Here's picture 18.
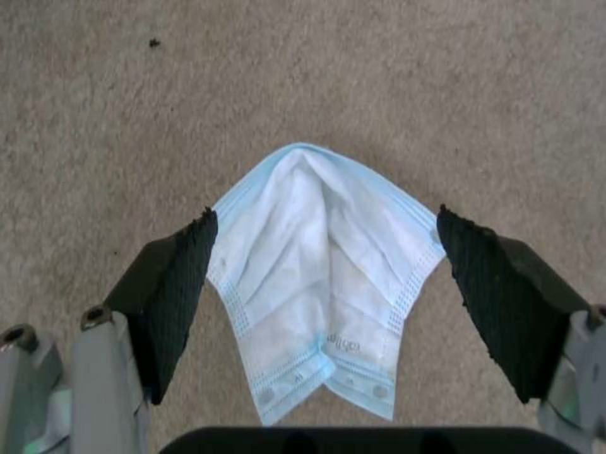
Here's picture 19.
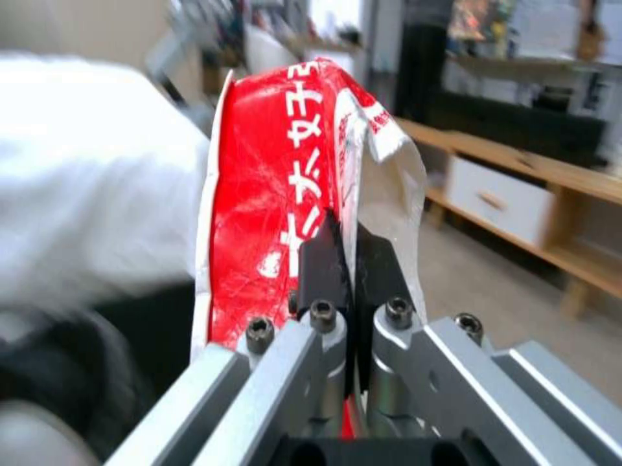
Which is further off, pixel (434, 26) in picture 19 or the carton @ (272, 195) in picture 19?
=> pixel (434, 26) in picture 19
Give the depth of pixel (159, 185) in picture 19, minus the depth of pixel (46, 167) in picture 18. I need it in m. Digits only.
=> 0.358
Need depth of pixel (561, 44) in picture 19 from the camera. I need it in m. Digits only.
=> 2.140
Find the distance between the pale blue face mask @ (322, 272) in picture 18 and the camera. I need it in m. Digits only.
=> 0.158
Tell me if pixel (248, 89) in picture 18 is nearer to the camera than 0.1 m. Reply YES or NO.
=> NO
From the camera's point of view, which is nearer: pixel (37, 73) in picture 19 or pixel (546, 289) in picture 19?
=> pixel (37, 73) in picture 19
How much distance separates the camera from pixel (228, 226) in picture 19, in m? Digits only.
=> 0.161
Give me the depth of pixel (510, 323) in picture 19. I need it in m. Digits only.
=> 1.168
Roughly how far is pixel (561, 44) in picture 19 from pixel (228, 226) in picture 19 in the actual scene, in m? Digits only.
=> 2.796
